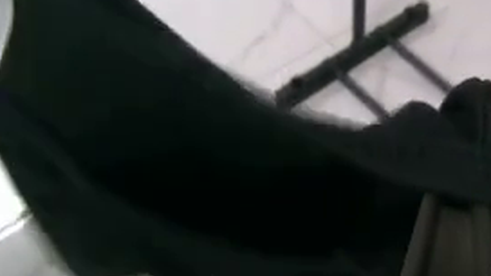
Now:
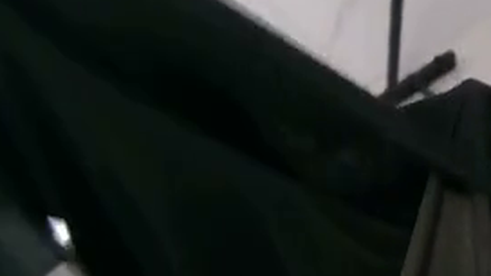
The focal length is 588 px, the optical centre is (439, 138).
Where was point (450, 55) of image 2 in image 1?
[422, 5]
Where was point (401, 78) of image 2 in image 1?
[368, 29]
